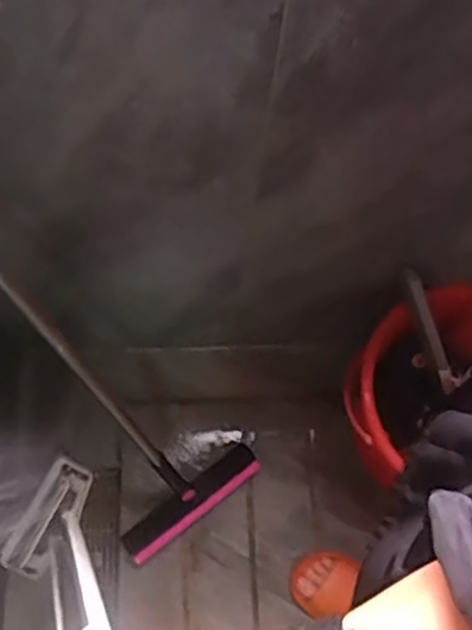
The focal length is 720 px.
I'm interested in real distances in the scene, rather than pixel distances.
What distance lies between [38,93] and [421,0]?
12.65 inches

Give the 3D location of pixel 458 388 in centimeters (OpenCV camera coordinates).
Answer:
(34.1, 11.0, 111.9)

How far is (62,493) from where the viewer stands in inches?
31.98

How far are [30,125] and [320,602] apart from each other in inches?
35.04

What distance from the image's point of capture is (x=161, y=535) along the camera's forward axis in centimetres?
121.5

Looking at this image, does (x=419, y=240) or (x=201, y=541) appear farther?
(x=201, y=541)

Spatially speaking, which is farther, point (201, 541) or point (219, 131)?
point (201, 541)

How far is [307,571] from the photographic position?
1.212m

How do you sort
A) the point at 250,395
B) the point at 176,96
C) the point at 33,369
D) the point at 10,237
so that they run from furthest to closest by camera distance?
the point at 250,395 → the point at 33,369 → the point at 10,237 → the point at 176,96

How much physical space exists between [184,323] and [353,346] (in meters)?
0.300

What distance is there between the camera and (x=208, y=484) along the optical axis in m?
1.244

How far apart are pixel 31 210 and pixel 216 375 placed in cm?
58.4

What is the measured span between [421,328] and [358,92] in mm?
520

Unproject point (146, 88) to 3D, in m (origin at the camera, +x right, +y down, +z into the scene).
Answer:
(-0.077, -0.196, 0.614)

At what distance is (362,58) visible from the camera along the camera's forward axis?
1.928 ft

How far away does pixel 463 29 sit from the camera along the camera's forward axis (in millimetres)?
559

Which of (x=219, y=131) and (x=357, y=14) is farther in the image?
(x=219, y=131)

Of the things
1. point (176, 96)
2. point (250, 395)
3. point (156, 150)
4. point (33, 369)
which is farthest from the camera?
point (250, 395)

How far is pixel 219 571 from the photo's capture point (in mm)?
1205

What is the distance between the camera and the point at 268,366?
1.325 m

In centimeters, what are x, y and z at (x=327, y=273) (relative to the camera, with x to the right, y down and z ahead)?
(13.1, -6.0, 103.7)

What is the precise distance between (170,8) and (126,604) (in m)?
0.921

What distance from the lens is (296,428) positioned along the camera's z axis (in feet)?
4.313
